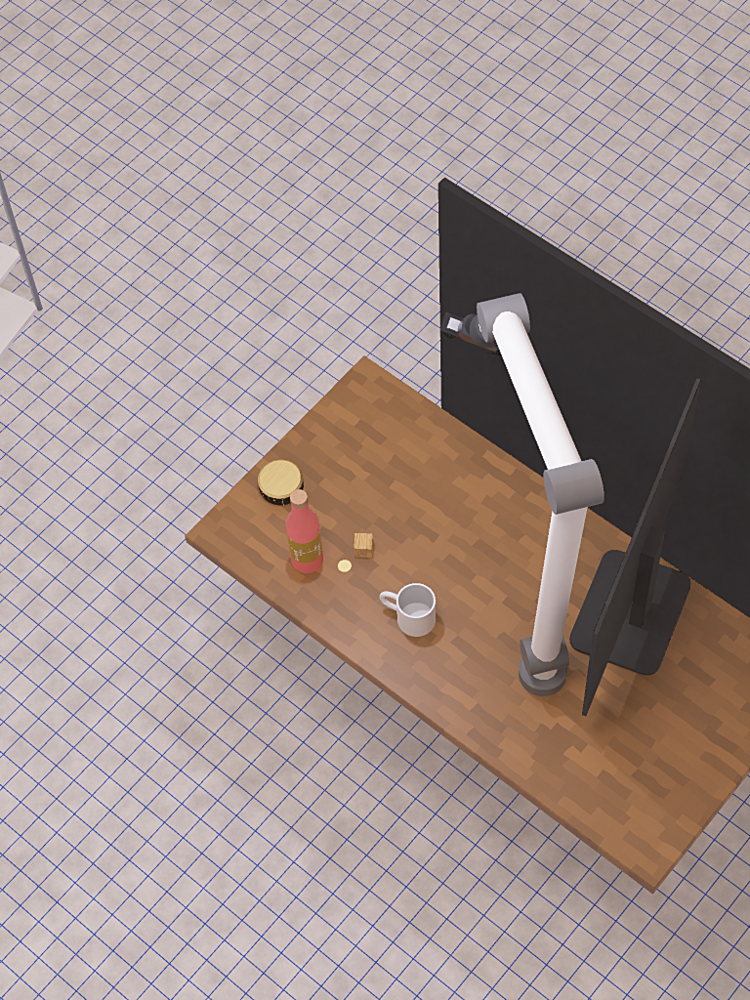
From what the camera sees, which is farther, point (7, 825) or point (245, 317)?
point (245, 317)

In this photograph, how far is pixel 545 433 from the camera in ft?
9.58

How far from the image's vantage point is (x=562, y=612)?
127.23 inches

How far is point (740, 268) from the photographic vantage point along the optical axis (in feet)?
15.95

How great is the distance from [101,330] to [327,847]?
1.45m

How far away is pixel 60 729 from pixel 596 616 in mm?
1343

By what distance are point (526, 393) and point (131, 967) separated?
5.552 ft

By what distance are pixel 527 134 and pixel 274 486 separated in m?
1.76

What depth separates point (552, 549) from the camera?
301.2cm

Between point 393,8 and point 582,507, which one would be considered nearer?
point 582,507

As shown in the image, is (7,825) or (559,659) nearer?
(559,659)

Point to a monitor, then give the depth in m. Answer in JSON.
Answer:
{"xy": [637, 585], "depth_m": 3.439}

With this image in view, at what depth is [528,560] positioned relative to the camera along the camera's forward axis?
3.66 meters

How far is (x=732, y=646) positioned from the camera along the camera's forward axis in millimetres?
3552

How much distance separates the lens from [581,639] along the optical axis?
3560mm

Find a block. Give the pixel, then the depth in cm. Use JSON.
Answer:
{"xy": [363, 545], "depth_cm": 364.6}

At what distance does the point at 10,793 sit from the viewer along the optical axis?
424.3 centimetres

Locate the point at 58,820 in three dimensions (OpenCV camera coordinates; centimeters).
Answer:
(-67.4, 68.3, 420.8)

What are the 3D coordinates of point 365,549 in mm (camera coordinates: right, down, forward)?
(-17, 91, 3644)
